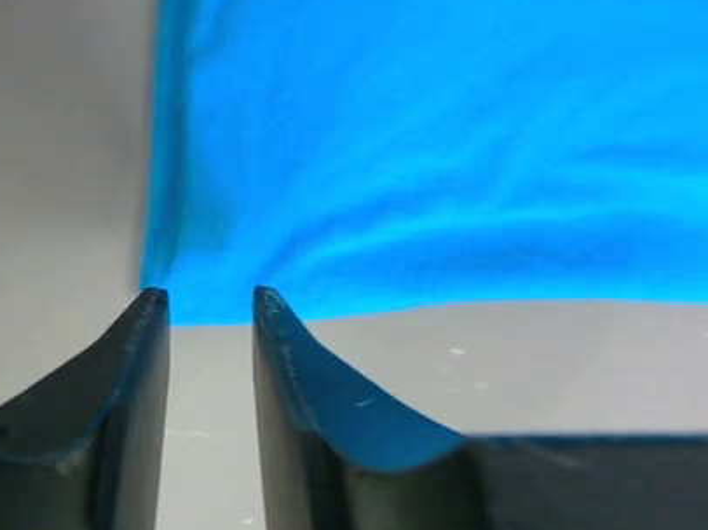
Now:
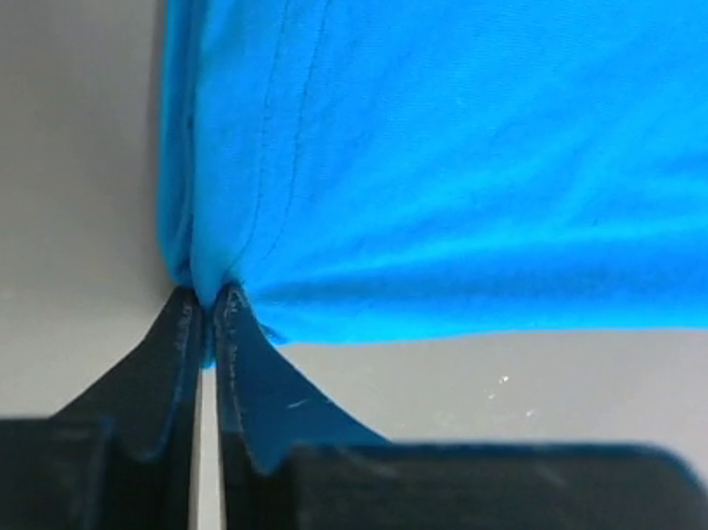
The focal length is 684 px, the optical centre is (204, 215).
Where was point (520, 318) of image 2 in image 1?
[467, 292]
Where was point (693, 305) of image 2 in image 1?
[618, 282]
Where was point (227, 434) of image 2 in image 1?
on the gripper
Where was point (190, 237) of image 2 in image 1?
[178, 216]
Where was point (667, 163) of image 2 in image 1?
[582, 152]
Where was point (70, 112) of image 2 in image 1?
[77, 104]
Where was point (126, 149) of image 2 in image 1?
[123, 136]
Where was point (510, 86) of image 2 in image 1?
[444, 84]
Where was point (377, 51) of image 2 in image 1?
[332, 54]
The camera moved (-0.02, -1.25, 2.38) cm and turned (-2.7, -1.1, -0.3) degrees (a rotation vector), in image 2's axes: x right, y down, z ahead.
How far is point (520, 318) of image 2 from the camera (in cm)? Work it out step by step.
In image 1: (467, 292)
Lens distortion: small
Without the rotation = (467, 292) rotated by (2.7, 1.1, 0.3) degrees = (481, 261)
Disparity in y = 261 - 318 = -57 px
Pixels from centre = 261 - 215 = 46 px
Depth = (focal length * move down - pixels from centre * move ahead) / disparity = (684 * (-1.25) - 46 * 2.38) / (-57) = (-855 - 109.48) / (-57) = -964.48 / (-57) = 16.9 cm
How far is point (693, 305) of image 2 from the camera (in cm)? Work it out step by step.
In image 1: (618, 282)
Lens distortion: too large to triangulate
Depth ~ 17.6 cm
